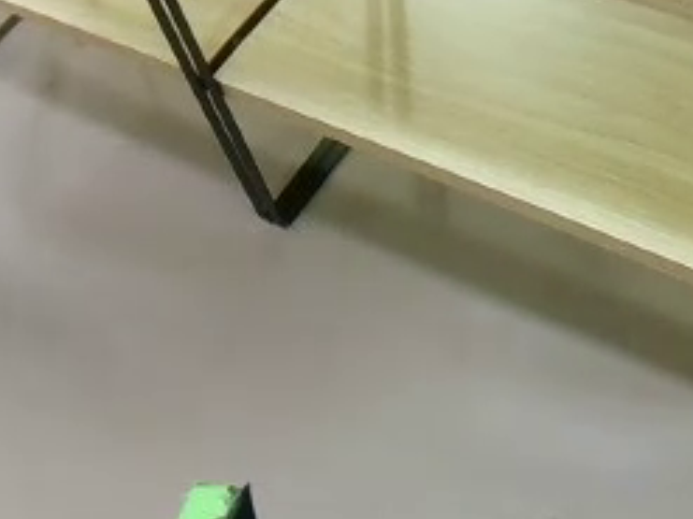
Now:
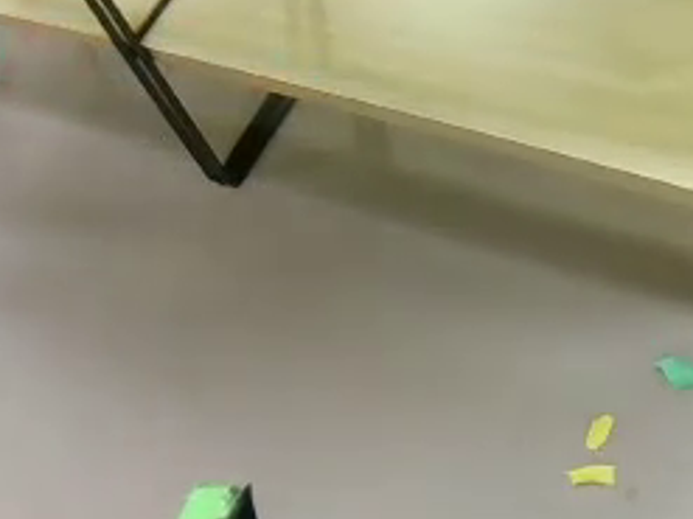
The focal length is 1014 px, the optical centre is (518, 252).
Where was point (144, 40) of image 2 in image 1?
[216, 73]
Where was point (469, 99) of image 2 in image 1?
[551, 181]
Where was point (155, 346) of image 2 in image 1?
[188, 382]
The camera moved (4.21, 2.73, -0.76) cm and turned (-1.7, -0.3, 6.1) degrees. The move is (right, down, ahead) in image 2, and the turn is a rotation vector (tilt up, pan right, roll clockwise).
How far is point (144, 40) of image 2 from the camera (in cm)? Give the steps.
In image 1: (216, 73)
Lens distortion: too large to triangulate
Depth by eye ~ 60.8 cm
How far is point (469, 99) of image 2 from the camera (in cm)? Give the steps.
In image 1: (551, 181)
Lens distortion: small
Corrected for the turn = (551, 181) rotated by (1.7, 0.3, -6.1) degrees = (547, 147)
Disparity in x = 547 - 469 = 78 px
Pixels from centre = 547 - 518 = 29 px
Depth = (focal length * move right - pixels from centre * move ahead) / disparity = (1014 * 4.21 - 29 * (-0.76)) / 78 = (4268.94 - (-22.04)) / 78 = 4290.98 / 78 = 55.0 cm
